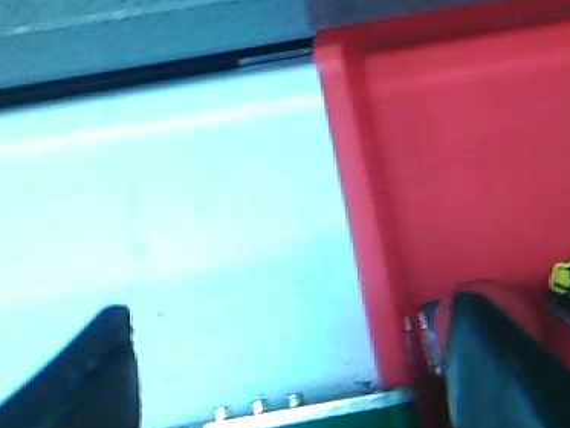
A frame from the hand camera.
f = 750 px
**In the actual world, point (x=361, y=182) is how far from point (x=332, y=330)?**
7.2 centimeters

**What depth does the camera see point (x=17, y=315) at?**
37.3 centimeters

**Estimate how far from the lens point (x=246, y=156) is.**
38.0 centimeters

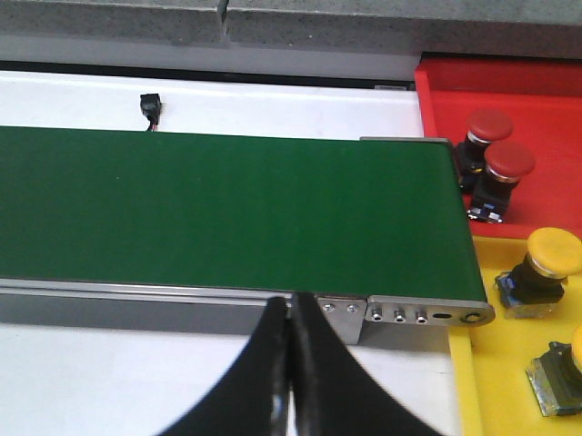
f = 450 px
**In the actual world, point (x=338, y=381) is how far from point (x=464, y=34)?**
48.0 centimeters

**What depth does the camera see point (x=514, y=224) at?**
40.3 centimeters

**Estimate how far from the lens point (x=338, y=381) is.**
7.4 centimeters

